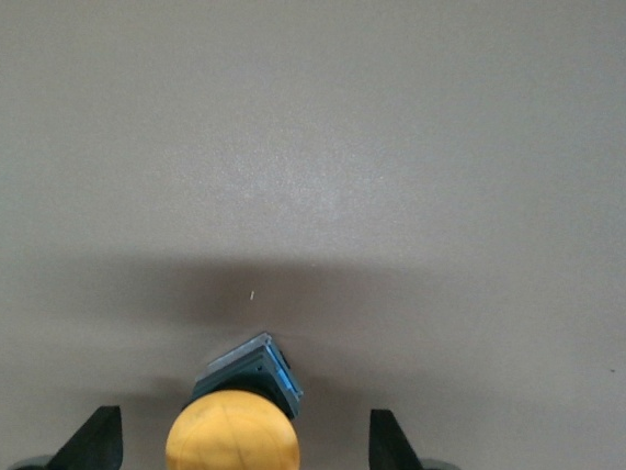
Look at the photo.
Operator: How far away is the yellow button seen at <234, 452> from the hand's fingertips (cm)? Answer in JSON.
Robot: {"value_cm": 4.7}
